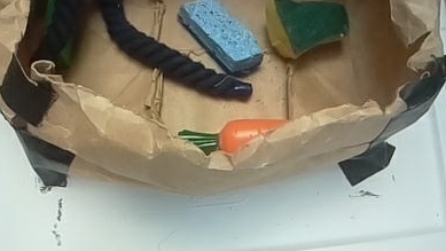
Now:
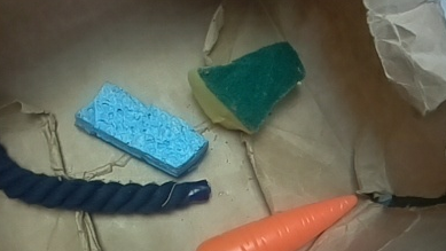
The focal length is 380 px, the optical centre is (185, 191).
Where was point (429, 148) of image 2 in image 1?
[409, 82]
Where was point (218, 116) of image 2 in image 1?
[276, 39]
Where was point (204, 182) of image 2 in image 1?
[249, 85]
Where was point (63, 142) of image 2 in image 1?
[164, 25]
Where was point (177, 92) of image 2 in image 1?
[255, 20]
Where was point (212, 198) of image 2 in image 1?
[250, 101]
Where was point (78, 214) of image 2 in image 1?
[156, 71]
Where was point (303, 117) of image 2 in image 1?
[338, 70]
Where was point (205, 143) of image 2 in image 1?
[261, 53]
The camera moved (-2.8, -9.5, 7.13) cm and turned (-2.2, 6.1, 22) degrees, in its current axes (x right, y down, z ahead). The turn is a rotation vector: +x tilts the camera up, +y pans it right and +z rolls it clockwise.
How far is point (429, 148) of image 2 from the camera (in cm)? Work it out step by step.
Match in image 1: (409, 82)
Lens distortion: too large to triangulate
Depth ~ 15.3 cm
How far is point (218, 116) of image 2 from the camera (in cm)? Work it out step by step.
Match in image 1: (276, 39)
Lens distortion: small
Without the rotation = (276, 39) rotated by (2.2, -6.1, -22) degrees = (170, 8)
Parallax in y = 8 - 116 = -108 px
Pixels from centre = 8 - 191 = -183 px
Depth = (focal length * move down - pixels from centre * move ahead) / parallax = (380 * (-9.5) - (-183) * 7.13) / (-108) = (-3610 - (-1304.79)) / (-108) = -2305.21 / (-108) = 21.3 cm
